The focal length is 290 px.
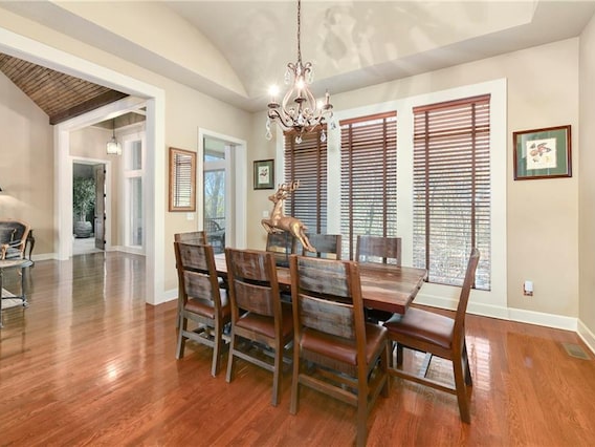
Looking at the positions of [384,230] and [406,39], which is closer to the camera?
[406,39]

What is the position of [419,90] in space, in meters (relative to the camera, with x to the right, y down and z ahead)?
(1.53, -1.68, 3.76)

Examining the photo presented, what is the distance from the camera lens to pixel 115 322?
9.98 feet

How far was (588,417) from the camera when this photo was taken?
5.98ft

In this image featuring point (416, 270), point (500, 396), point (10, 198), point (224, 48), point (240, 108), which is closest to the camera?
point (500, 396)

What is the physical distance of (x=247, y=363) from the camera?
234 centimetres

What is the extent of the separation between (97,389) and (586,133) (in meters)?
4.61

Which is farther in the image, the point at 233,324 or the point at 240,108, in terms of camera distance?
the point at 240,108

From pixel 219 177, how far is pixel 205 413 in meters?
5.38

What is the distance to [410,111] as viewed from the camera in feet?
12.5

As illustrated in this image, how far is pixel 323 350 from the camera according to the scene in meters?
1.68

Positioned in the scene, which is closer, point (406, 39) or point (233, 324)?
point (233, 324)

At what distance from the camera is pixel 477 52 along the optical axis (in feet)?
10.8

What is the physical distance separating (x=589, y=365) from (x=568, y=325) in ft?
2.80

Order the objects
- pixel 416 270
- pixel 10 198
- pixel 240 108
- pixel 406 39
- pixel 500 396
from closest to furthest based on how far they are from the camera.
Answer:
pixel 500 396, pixel 416 270, pixel 406 39, pixel 240 108, pixel 10 198

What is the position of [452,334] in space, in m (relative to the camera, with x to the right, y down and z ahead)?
(0.92, 0.66, 1.80)

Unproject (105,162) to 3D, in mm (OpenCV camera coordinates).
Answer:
(-5194, -1654, 7571)

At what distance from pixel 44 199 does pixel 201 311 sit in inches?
263

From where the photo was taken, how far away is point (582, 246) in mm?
2973

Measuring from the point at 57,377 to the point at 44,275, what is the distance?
13.2 feet

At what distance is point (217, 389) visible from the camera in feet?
6.50

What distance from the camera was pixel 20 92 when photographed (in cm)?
596

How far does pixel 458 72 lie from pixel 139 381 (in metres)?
4.49
